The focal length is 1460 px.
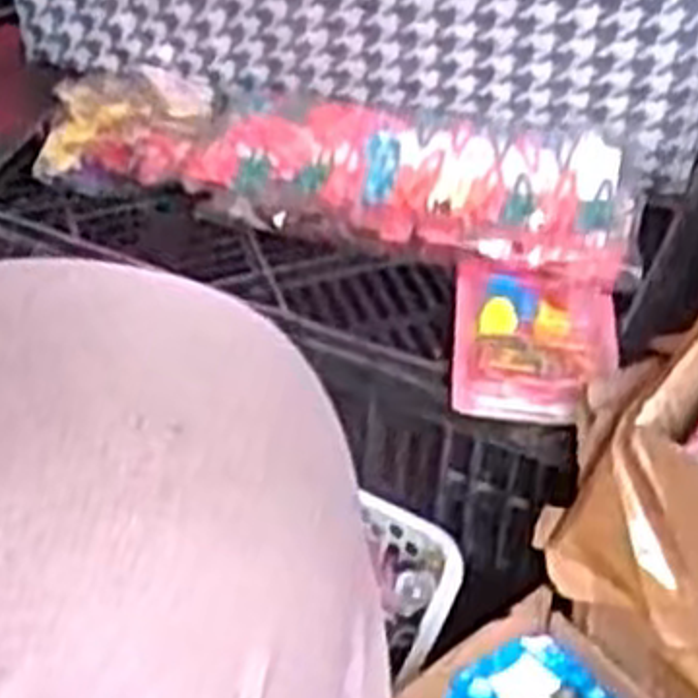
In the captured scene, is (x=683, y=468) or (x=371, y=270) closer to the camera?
(x=683, y=468)

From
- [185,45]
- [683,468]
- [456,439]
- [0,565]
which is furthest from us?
[185,45]

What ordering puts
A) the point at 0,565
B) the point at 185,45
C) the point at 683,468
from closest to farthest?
1. the point at 0,565
2. the point at 683,468
3. the point at 185,45

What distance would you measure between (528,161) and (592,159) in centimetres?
3.4

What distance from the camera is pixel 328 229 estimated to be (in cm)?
77.4

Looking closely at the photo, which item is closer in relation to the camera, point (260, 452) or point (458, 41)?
point (260, 452)

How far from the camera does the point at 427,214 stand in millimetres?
739

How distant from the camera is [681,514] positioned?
1.977 feet

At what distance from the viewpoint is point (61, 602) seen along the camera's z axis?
0.295m

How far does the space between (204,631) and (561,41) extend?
50.1cm

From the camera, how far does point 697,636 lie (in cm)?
61.5

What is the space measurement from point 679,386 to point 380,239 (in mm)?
210

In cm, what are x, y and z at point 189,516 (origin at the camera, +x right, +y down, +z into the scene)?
(-3.3, 3.5, 30.0)

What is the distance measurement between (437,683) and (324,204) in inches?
9.96

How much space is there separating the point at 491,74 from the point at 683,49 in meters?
0.100

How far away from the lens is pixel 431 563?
0.752 m

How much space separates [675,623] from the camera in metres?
0.619

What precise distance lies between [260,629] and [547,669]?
40.8 centimetres

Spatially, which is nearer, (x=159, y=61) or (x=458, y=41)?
(x=458, y=41)

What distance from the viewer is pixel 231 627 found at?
1.012 ft

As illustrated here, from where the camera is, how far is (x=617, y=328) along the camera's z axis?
0.754m

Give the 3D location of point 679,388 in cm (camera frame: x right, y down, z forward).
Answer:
(13.6, 1.6, 60.7)

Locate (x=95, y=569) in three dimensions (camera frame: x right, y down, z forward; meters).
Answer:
(-0.051, 0.045, 0.294)
